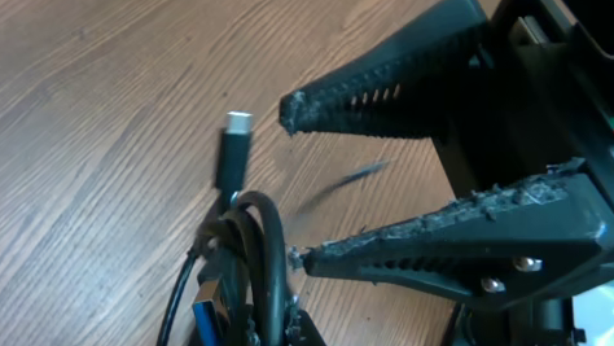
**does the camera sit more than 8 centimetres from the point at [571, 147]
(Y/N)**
Y

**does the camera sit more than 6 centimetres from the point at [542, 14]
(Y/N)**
Y

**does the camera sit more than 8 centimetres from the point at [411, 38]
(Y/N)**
Y

